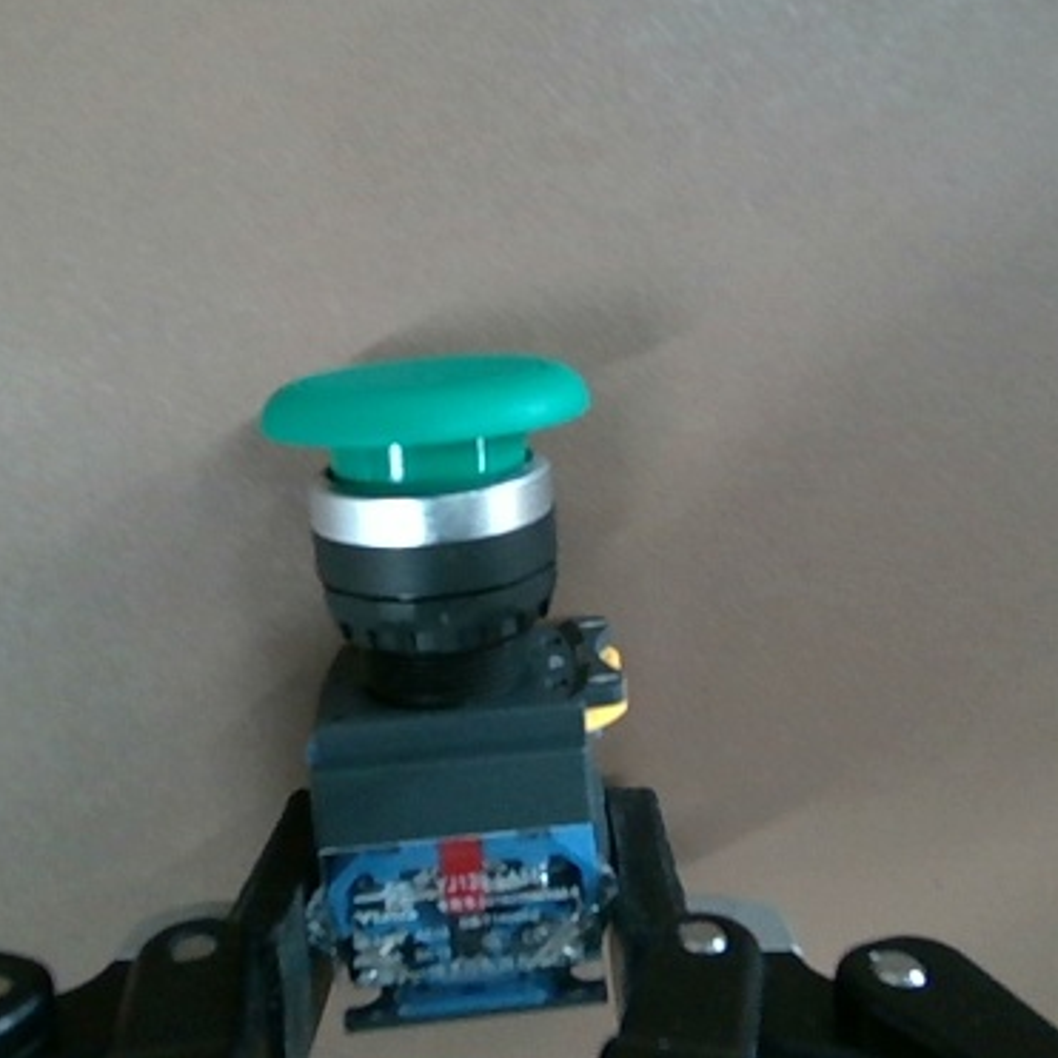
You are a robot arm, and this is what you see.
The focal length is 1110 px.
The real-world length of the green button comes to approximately 1.4 inches.
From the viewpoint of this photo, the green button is 4.9 inches away.
